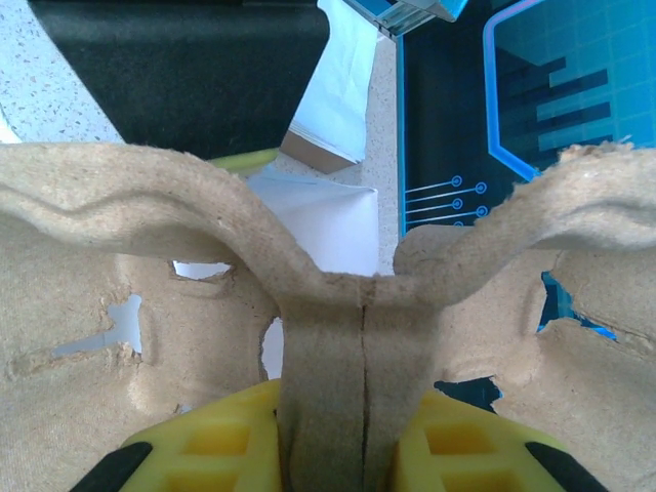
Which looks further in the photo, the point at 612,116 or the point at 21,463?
the point at 612,116

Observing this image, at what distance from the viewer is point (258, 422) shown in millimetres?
70

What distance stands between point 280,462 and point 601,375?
10.5 cm

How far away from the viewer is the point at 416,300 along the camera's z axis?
6.2 centimetres

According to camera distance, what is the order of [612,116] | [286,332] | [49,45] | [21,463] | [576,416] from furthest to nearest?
[612,116], [49,45], [576,416], [21,463], [286,332]

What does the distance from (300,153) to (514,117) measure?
323 mm

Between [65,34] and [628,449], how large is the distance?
0.165 meters

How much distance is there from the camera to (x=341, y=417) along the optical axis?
0.064 m

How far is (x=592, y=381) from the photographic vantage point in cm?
12.0

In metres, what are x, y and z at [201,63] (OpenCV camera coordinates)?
(-0.028, -0.040, 0.086)

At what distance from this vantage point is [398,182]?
2.275ft

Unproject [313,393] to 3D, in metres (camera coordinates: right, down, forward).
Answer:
(-0.003, 0.023, 0.065)

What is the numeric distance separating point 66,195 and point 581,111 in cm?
61.1

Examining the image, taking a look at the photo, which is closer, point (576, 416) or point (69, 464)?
point (69, 464)

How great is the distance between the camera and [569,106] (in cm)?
52.9

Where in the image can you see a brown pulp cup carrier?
(93,350)

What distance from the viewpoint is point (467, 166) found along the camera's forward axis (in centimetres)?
62.5

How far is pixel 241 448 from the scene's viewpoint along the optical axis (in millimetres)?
70
